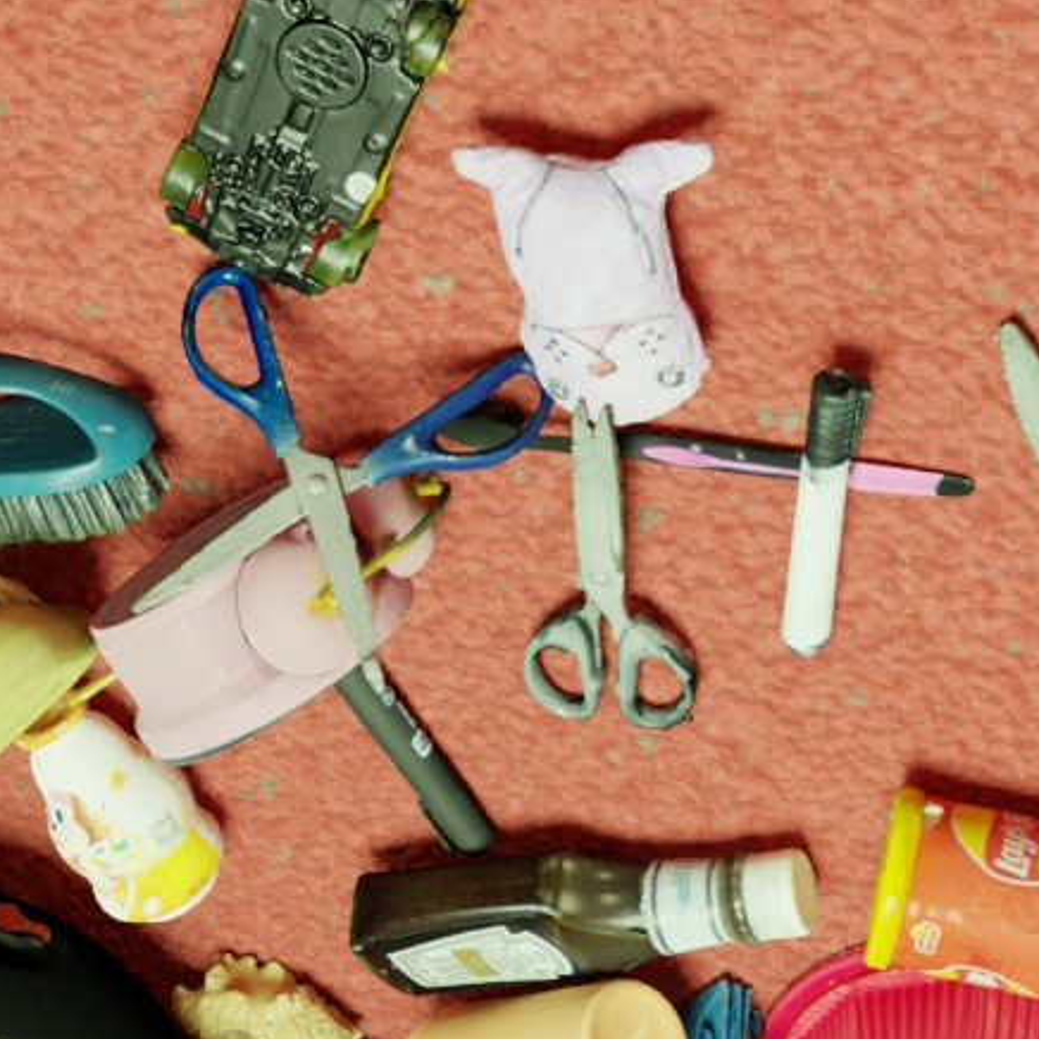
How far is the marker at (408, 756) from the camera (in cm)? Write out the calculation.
Opposite edges: (354, 668), (483, 853)
Real size parallel to the image plane ≈ 9.3 cm
Apparent size = sqrt((483 - 354)^2 + (853 - 668)^2) = 226 px
Focal length ≈ 2190 px
Distance from the camera = focal length * real size / apparent size = 2190 * 9.3 / 226 = 90.1 cm
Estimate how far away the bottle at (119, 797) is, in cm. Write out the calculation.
Opposite edges: (46, 722), (194, 907)
Real size parallel to the image plane ≈ 10.3 cm
Apparent size = sqrt((194 - 46)^2 + (907 - 722)^2) = 237 px
Distance from the camera = focal length * real size / apparent size = 2190 * 10.3 / 237 = 95.2 cm
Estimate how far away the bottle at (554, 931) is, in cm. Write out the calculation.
Opposite edges: (350, 934), (816, 899)
Real size parallel to the image plane ≈ 19.7 cm
Apparent size = sqrt((816 - 350)^2 + (934 - 899)^2) = 467 px
Distance from the camera = focal length * real size / apparent size = 2190 * 19.7 / 467 = 92.4 cm
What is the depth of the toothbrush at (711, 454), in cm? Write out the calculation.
Opposite edges: (458, 421), (971, 482)
Real size parallel to the image plane ≈ 18.1 cm
Apparent size = sqrt((971 - 458)^2 + (482 - 421)^2) = 517 px
Distance from the camera = focal length * real size / apparent size = 2190 * 18.1 / 517 = 76.7 cm
